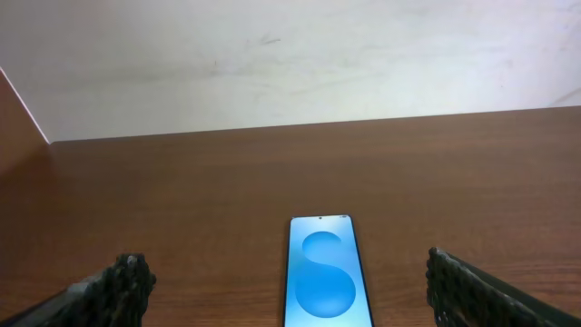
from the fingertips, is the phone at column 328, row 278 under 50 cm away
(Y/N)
Y

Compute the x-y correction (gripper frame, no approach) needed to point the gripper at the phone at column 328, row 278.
3.6 cm right, then 15.1 cm down

